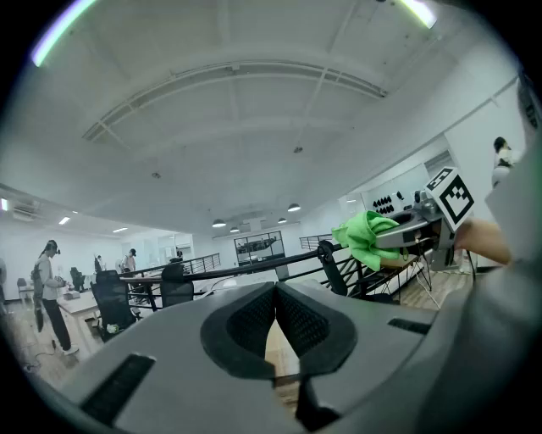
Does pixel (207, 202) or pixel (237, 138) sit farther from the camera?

Pixel (207, 202).

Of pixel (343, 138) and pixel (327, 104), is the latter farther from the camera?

No.

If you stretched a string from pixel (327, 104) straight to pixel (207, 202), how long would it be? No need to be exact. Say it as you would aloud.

Fifteen feet.

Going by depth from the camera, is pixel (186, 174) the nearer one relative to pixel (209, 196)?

Yes.

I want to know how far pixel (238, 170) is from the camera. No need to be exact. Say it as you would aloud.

Twelve feet.

